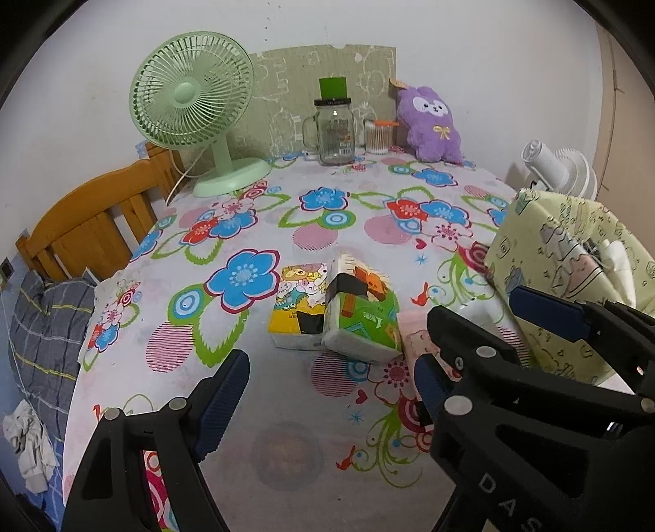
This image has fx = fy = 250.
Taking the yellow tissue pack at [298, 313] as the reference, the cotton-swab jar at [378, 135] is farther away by 11.9 inches.
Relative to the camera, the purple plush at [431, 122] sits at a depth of 16.9 inches.
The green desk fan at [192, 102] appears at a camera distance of 10.2 inches.
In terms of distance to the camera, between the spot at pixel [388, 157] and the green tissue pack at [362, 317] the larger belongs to the spot at pixel [388, 157].
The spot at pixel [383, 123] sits 17.7 inches from the camera.
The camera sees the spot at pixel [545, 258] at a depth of 5.2 inches.
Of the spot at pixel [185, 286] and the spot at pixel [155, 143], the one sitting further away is the spot at pixel [155, 143].
